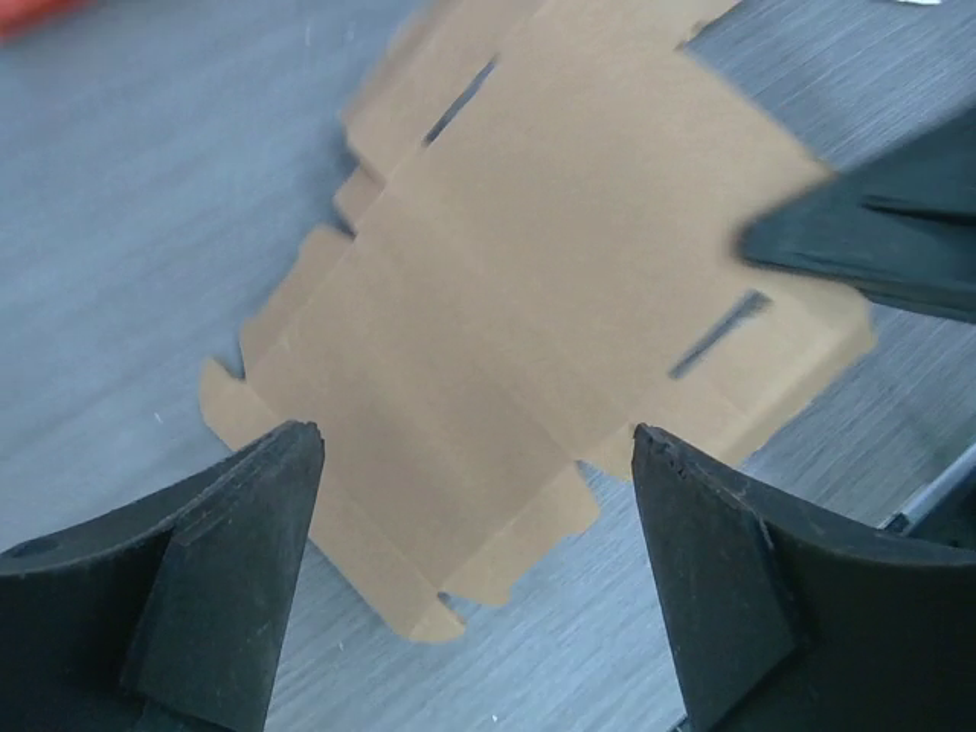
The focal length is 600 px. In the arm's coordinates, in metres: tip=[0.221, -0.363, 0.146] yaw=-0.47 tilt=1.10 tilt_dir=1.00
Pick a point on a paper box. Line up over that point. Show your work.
Paper box: pixel (540, 293)
Going straight down, the gripper lands at: (437, 460)
Offset right in the picture ≈ 0.032 m
Offset up in the picture ≈ 0.058 m
Picture right, in the arm's axes = (cos(yaw), sin(yaw)) = (cos(-0.47), sin(-0.47)) = (0.892, -0.453)
Picture up, in the arm's axes = (-sin(yaw), cos(yaw)) = (0.453, 0.892)
Move = offset right × picture right + offset up × picture up = 0.032 × (0.892, -0.453) + 0.058 × (0.453, 0.892) = (0.055, 0.037) m
Target = tip + move = (0.221, -0.363) + (0.055, 0.037) = (0.276, -0.326) m
Length of the move = √(0.055² + 0.037²) = 0.066 m
Lined up already (within 0.02 m)? 0.066 ≥ 0.02, so no
